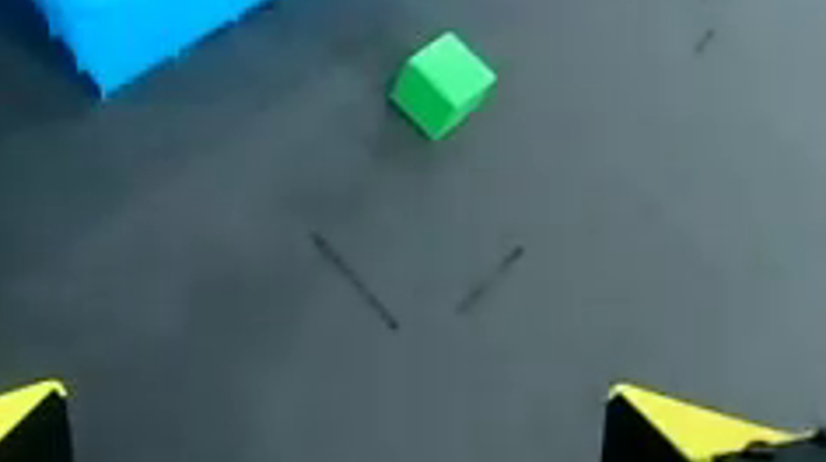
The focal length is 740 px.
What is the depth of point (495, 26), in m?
0.369
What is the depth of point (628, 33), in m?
0.389
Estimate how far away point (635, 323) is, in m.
0.301
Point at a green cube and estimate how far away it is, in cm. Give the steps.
Pixel: (439, 85)
Endpoints: (407, 119), (474, 52)
Size in the image = sqrt((474 - 407)**2 + (119 - 52)**2) = 95 px
Physical size ~ 4.1 cm
Distance from the camera = focal length * physical size / size in the image = 740 * 4.1 / 95 = 31.9 cm
